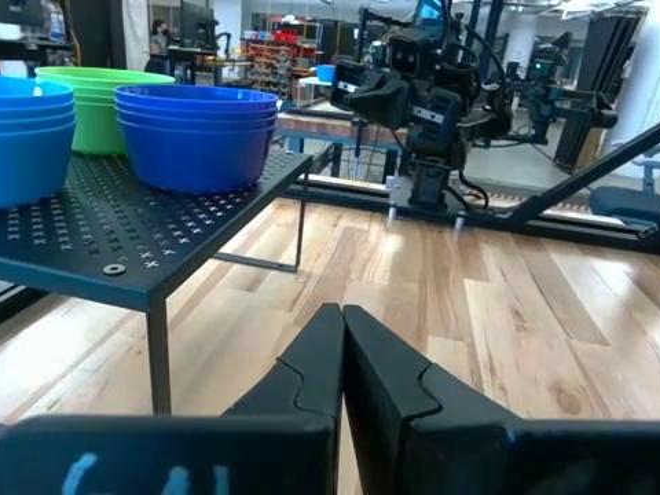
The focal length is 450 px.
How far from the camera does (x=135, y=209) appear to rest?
28.4cm

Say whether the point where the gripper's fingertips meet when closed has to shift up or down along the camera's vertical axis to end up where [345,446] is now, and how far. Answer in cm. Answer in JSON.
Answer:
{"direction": "down", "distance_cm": 11.5}

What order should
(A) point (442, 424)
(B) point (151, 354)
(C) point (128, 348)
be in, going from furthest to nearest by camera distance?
(C) point (128, 348) > (B) point (151, 354) > (A) point (442, 424)

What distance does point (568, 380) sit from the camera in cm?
39.7

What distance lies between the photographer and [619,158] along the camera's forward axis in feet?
2.176

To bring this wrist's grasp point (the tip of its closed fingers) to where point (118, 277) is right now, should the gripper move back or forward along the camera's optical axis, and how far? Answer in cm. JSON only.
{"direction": "forward", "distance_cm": 9.2}

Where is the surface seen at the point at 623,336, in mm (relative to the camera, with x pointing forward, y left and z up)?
(473, -304, -92)

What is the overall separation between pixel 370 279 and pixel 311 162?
0.156m

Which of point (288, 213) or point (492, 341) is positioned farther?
point (288, 213)

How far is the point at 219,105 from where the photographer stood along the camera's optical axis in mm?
286

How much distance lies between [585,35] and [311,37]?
2.301 meters

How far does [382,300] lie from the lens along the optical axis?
490 mm

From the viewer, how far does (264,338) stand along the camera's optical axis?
40.3 centimetres

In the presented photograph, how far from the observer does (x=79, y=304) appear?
1.369 ft

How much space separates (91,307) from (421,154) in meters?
0.527

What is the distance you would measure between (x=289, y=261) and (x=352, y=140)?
1.251 meters

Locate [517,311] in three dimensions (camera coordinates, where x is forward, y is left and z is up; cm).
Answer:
(49.9, -20.6, -7.0)

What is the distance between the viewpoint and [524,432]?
0.037 metres

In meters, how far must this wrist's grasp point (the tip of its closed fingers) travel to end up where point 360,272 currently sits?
0.437

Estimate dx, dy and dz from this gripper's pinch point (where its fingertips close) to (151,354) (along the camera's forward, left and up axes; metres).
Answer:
(0.101, 0.091, -0.031)

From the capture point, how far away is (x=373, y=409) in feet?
0.250

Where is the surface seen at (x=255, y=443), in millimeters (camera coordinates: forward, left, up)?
(34, 6, -15)

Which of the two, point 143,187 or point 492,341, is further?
point 492,341

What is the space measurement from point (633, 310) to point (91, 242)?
572mm

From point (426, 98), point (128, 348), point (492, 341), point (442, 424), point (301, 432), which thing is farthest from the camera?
point (426, 98)

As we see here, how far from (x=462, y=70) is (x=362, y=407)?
62.0 centimetres
